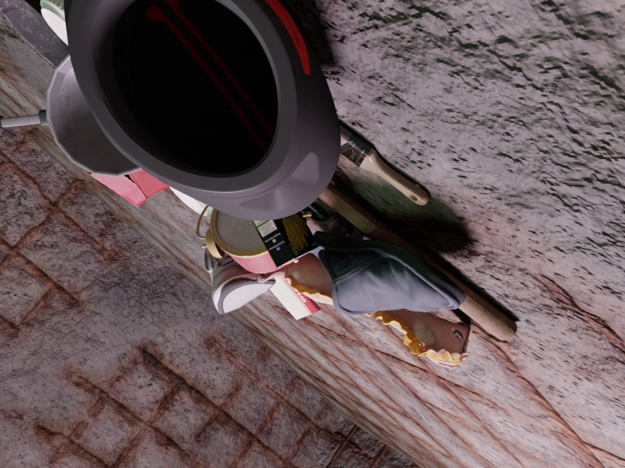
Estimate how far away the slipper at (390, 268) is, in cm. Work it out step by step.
Edges: (327, 273), (464, 293)
True size parallel to the image plane ≈ 16.0 cm
Size in pixels = √((464 - 327)² + (293 - 273)²) = 138 px
Focal length ≈ 620 px
Distance = focal length × true size / size in pixels = 620 × 16.0 / 138 = 71.9 cm
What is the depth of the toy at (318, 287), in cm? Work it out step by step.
Edges: (283, 267), (466, 351)
True size parallel to the image plane ≈ 27.1 cm
Size in pixels = √((466 - 283)² + (351 - 267)²) = 201 px
Distance = focal length × true size / size in pixels = 620 × 27.1 / 201 = 83.6 cm
